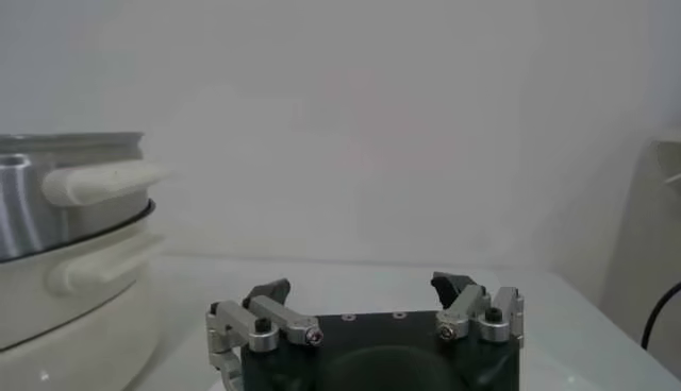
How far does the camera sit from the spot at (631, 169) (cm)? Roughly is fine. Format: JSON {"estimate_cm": 49}
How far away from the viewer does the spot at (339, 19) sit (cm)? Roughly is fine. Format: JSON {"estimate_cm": 50}
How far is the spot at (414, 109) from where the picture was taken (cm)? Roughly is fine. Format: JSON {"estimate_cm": 52}
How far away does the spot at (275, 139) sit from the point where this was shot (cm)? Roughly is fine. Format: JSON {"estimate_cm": 56}
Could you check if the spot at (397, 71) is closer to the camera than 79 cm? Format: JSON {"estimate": true}
